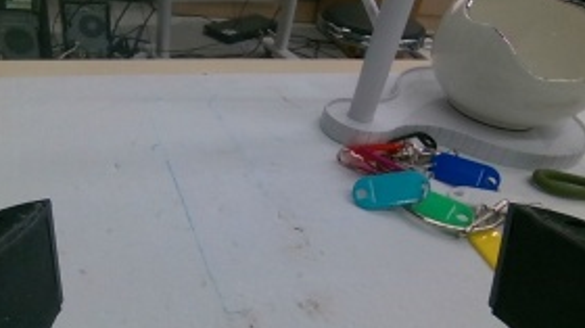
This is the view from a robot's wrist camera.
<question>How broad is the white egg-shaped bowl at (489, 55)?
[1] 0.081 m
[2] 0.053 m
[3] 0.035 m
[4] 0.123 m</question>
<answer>[4]</answer>
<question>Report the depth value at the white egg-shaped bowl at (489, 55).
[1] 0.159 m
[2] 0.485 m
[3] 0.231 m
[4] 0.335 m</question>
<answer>[4]</answer>
